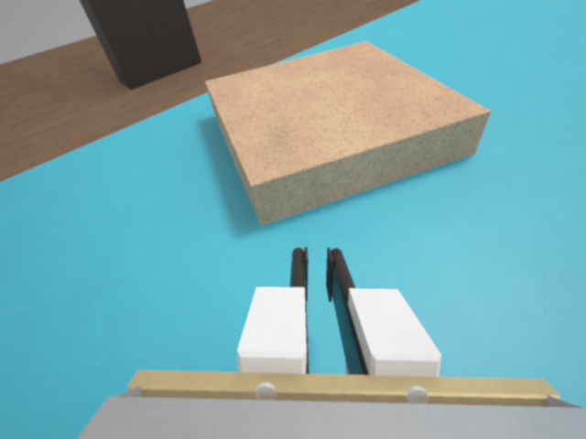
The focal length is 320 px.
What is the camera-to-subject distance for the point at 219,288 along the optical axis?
0.233 meters

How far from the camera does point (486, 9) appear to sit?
23.49 inches

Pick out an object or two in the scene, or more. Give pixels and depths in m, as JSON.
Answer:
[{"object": "box", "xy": [338, 126], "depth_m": 0.283}]

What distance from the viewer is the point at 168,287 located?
23.8 centimetres

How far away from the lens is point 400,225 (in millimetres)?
257

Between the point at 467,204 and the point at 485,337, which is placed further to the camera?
the point at 467,204

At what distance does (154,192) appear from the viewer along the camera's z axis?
0.318 meters

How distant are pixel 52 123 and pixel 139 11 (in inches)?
39.76

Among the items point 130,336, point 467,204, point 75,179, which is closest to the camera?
point 130,336

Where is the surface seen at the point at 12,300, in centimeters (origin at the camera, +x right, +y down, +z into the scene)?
(-21.5, 6.2, 24.4)

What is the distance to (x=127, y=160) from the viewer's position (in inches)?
14.32

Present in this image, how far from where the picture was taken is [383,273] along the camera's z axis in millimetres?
227

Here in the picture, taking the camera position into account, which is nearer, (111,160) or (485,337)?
(485,337)

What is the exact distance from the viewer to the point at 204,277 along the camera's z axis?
0.241 meters

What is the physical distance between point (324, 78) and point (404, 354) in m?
0.337

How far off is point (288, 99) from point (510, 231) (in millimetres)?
232

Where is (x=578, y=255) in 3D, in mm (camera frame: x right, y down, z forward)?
(198, 25, 222)

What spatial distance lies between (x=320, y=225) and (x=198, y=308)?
114 millimetres
